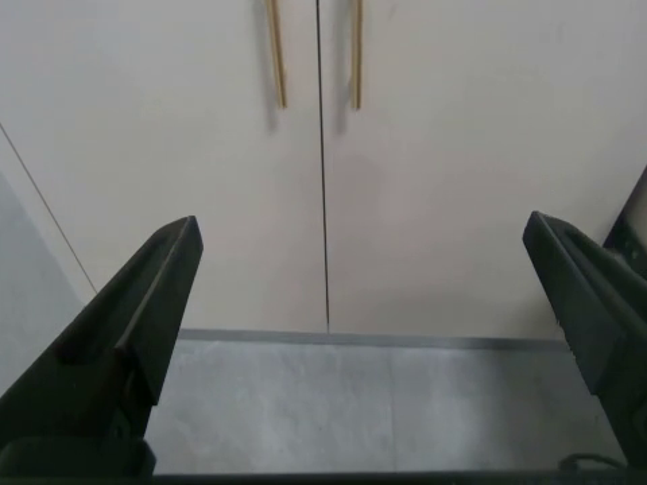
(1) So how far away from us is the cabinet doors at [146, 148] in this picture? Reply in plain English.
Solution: I'd estimate 22.7 in.
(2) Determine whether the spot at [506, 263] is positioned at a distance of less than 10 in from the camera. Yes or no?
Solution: No
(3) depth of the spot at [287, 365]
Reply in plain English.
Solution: Depth: 36.9 in.
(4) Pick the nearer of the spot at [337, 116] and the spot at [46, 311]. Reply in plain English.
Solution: That's the spot at [337, 116].
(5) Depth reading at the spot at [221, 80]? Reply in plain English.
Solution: Roughly 20.0 in.
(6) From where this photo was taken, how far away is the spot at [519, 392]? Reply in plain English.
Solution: Roughly 34.5 in.
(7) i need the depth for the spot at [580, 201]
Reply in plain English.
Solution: The camera is 23.8 in from the spot at [580, 201].
